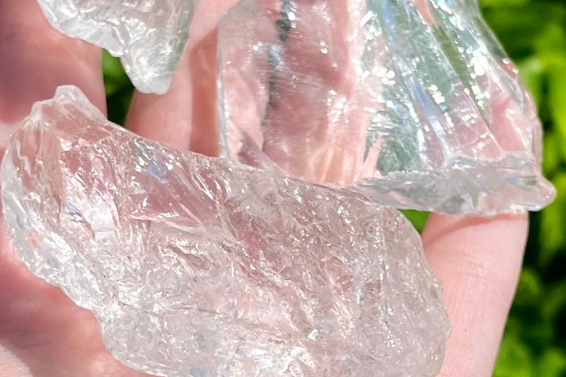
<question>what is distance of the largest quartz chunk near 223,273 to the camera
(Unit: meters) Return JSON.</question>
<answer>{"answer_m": 0.266}</answer>
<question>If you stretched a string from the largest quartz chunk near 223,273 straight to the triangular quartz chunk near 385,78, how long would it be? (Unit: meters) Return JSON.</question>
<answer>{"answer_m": 0.046}</answer>
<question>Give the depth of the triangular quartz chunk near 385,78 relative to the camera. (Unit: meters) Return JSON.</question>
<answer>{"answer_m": 0.291}</answer>
